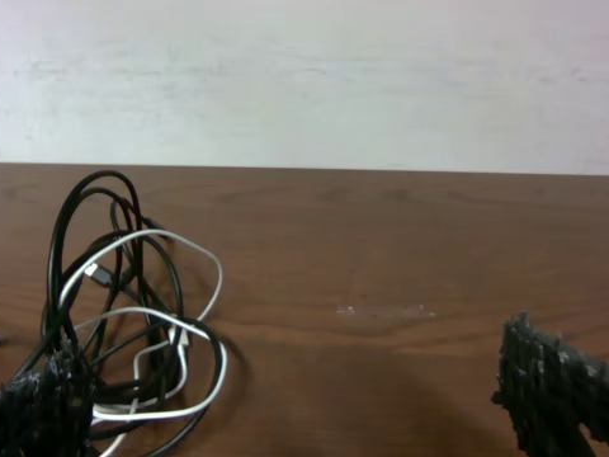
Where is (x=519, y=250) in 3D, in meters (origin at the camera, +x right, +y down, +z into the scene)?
(0.222, 0.023, 0.437)

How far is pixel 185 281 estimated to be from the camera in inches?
15.17

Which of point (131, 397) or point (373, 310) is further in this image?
point (373, 310)

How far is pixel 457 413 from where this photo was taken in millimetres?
275

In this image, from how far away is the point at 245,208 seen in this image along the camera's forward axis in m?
0.507

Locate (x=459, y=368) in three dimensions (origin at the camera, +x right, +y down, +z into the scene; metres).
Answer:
(0.112, 0.102, 0.305)

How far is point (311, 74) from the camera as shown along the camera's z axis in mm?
556

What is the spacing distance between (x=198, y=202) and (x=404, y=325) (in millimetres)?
305

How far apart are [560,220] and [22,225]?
63.3cm

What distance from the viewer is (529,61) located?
1.757ft

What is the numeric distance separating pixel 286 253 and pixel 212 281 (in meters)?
0.083

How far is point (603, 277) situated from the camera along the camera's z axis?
1.309 feet

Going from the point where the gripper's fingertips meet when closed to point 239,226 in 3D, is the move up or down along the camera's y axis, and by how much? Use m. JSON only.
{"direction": "up", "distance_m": 0.036}

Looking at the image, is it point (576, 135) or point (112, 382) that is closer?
point (112, 382)

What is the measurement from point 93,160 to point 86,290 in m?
0.337

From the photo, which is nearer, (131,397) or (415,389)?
(131,397)

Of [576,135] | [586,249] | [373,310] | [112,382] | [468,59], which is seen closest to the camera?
[112,382]

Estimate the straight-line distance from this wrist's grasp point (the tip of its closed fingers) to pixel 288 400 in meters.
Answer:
0.202

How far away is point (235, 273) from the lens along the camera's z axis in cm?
39.6

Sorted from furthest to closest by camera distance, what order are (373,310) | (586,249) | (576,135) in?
(576,135) > (586,249) > (373,310)

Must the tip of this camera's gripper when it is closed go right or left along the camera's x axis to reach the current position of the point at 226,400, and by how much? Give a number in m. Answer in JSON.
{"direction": "left", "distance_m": 0.048}

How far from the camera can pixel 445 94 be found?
1.841 feet

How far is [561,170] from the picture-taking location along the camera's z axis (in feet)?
1.984

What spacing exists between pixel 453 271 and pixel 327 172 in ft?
0.852

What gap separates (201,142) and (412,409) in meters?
0.475

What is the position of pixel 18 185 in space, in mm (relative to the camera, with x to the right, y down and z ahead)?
(-408, -60, 560)

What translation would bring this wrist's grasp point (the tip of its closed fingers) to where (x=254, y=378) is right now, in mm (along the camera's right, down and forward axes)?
(-31, 73, 199)
